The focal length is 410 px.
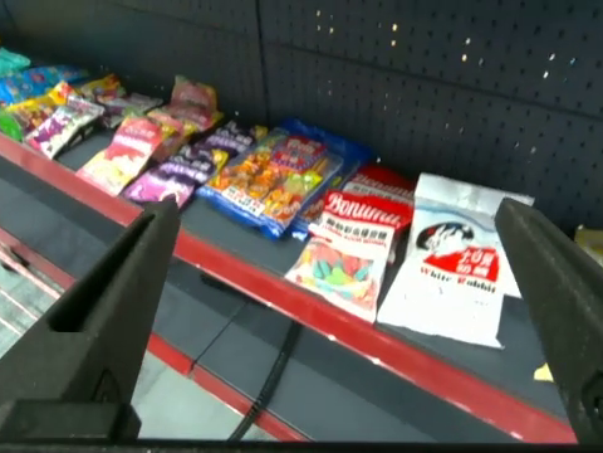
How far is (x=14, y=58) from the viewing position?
1043mm

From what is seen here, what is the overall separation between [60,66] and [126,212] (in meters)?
0.605

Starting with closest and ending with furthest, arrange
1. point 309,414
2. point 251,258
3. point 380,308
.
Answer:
1. point 380,308
2. point 251,258
3. point 309,414

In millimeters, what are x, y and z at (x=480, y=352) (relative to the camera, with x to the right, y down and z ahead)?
(197, 139, 457)

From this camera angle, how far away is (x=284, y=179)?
632 mm

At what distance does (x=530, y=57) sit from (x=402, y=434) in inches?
26.55

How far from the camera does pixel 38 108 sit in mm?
852

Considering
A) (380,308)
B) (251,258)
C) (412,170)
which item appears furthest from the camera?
(412,170)

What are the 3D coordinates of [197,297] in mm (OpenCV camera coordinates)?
(-249, 173, 1019)

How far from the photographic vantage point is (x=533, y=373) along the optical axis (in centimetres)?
44.1

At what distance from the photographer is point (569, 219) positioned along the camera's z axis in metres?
0.593

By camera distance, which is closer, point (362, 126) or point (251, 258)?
point (251, 258)

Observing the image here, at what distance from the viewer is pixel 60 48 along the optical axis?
1.047 meters

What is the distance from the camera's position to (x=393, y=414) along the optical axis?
0.824m

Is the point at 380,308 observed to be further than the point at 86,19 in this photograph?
No

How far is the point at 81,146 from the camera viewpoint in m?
0.786

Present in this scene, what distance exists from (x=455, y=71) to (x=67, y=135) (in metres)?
0.671

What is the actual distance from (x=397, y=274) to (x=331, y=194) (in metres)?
0.153

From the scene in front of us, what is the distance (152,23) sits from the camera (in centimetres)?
80.7

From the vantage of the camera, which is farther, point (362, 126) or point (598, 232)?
point (362, 126)

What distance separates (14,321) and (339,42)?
42.53 inches

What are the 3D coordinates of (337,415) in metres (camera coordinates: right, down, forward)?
(0.073, 0.374, 0.827)

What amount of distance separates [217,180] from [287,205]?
0.402ft
